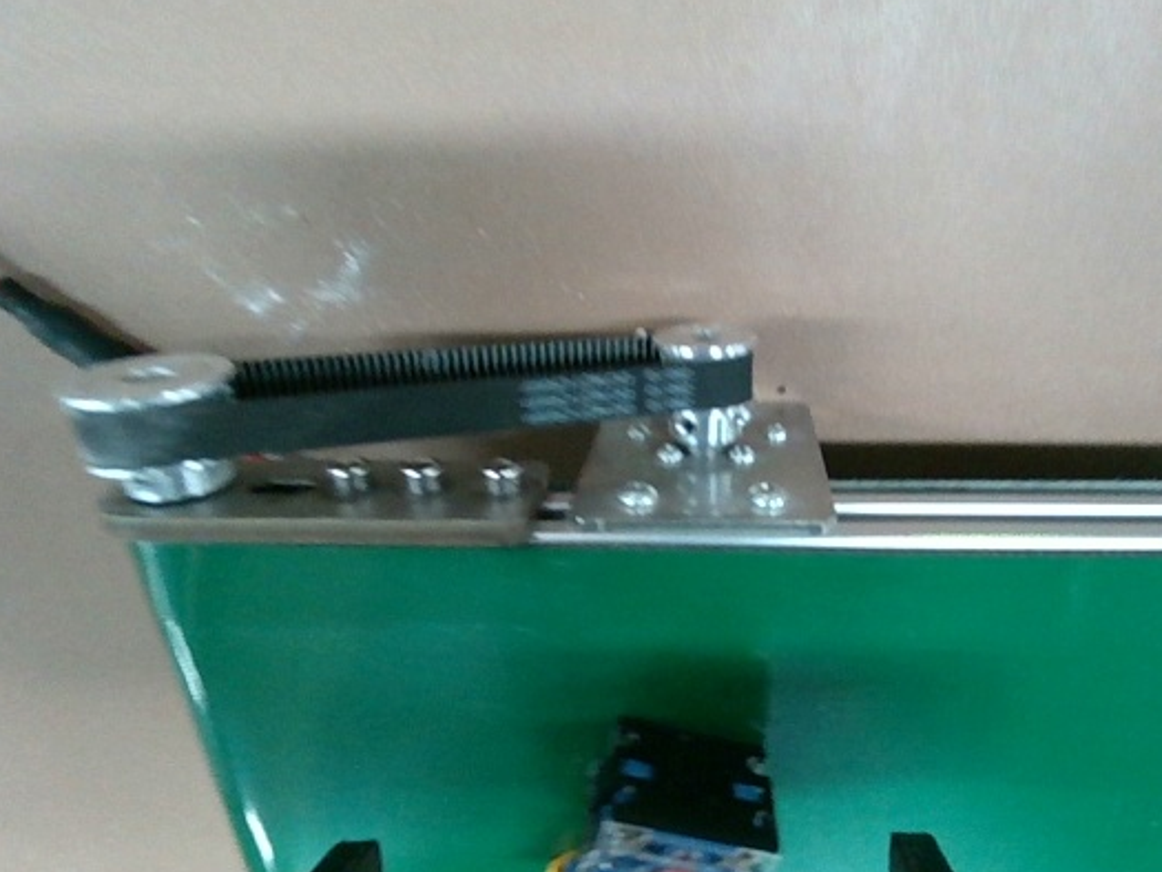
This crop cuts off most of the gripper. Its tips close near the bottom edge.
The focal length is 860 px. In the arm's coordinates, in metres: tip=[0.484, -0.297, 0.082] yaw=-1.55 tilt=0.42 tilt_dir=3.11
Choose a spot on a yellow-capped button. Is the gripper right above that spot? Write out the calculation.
Yellow-capped button: at (685, 846)
Going straight down, the gripper lands at: (641, 856)
Gap right in the image ≈ 0.009 m
Gap up in the image ≈ 0.004 m
Image right, in the arm's axes = (cos(yaw), sin(yaw)) = (cos(-1.55), sin(-1.55)) = (0.021, -1.000)
Image up, in the arm's axes = (-sin(yaw), cos(yaw)) = (1.000, 0.021)
Move = gap right × image right + gap up × image up = 0.009 × (0.021, -1.000) + 0.004 × (1.000, 0.021) = (0.004, -0.009) m
Target = tip + move = (0.484, -0.297) + (0.004, -0.009) = (0.488, -0.306) m
Distance to move = √(0.004² + (-0.009)²) = 0.010 m
Lined up (within 0.02 m)? 0.010 < 0.02, so yes
